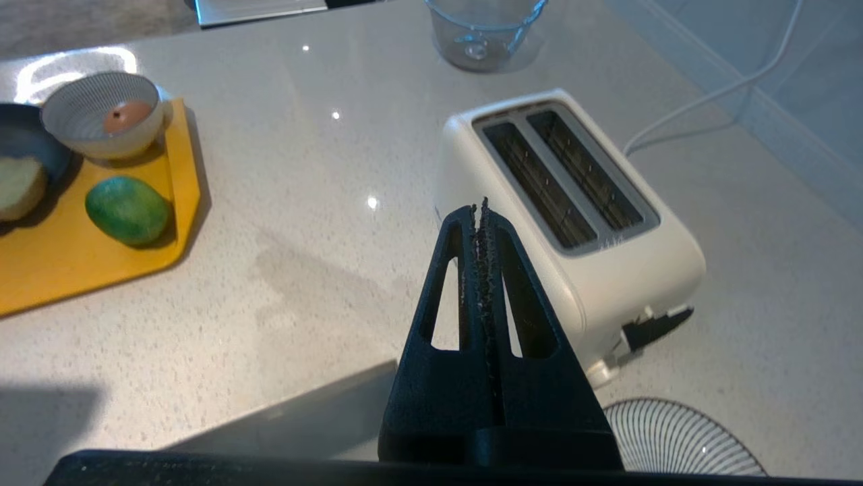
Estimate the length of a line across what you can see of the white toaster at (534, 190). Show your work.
Real span ≈ 22.1 cm
Opposite edges: (465, 112), (662, 335)
Span in pixels = √((662 − 465)² + (335 − 112)²) = 298 px
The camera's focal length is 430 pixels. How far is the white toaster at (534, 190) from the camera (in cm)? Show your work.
Depth = focal length × real span ÷ span in pixels = 430 × 22.1 ÷ 298 = 31.9 cm
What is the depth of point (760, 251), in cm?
50.0
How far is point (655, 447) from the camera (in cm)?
36.3
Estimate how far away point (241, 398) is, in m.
0.374
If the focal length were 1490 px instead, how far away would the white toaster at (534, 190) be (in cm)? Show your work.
Depth = focal length × real span ÷ span in pixels = 1490 × 22.1 ÷ 298 = 110.5 cm
